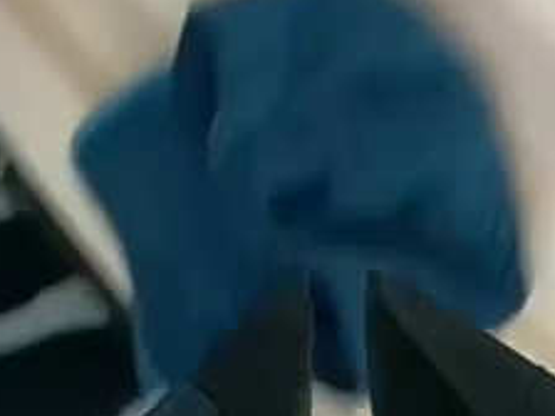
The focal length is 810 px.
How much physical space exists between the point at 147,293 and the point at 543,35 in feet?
0.790

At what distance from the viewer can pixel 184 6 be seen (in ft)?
1.352

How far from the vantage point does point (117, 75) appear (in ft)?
1.456

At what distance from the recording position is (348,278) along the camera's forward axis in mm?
365

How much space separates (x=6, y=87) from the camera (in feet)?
1.596

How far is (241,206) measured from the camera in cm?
39.8

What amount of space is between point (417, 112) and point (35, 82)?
9.49 inches

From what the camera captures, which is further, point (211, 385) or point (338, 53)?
point (338, 53)

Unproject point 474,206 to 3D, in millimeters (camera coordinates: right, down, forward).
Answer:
(85, -1, 349)

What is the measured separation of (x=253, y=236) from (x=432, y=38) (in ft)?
0.425

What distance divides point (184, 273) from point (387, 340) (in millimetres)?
336

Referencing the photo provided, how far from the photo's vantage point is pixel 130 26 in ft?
1.414

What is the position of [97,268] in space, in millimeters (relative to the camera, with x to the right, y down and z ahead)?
(-109, 36, 488)

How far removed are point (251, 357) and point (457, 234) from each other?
28.6 cm

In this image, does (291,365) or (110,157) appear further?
(110,157)

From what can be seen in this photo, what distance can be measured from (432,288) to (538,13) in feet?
0.412

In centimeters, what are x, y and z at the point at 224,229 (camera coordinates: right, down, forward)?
(-2.7, 1.0, 40.4)

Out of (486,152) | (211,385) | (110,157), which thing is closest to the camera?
(211,385)

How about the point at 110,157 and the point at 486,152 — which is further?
the point at 110,157

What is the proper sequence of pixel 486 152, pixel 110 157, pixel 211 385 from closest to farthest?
pixel 211 385 < pixel 486 152 < pixel 110 157

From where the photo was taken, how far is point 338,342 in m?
0.372

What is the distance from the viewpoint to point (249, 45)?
36.5 centimetres

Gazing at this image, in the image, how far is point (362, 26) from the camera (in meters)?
0.353
